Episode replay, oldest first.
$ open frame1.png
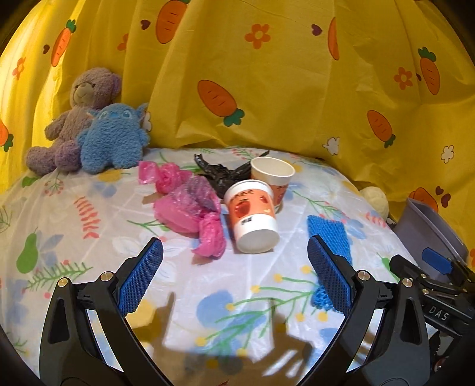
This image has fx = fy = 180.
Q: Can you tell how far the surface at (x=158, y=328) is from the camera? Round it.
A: ~0.12 m
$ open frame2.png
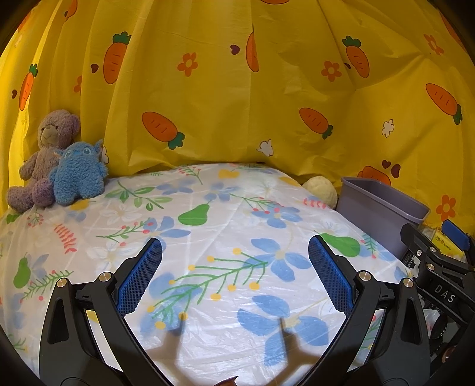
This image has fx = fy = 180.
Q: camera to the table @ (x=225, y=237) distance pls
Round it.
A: ~0.30 m
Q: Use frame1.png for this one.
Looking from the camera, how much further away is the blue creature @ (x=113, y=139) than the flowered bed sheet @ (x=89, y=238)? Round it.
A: ~0.15 m
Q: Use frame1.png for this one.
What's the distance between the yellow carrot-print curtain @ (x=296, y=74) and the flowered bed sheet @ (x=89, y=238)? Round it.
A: ~0.53 m
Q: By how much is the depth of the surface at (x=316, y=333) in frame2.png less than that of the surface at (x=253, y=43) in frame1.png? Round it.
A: 0.24 m
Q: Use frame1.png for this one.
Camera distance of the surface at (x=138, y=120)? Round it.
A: ~0.42 m
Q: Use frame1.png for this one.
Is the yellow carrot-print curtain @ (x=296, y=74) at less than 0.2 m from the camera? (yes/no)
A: No
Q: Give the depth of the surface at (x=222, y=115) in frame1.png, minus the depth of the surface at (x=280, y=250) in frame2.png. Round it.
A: 0.23 m
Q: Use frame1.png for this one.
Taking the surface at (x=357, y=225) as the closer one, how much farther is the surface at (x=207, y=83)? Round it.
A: ~0.14 m
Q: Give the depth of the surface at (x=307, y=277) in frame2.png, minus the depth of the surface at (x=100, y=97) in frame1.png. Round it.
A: -0.17 m
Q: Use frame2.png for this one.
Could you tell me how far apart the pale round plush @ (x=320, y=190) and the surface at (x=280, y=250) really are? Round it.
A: ~0.35 m
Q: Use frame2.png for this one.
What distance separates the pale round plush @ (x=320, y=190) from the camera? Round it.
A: ~0.54 m
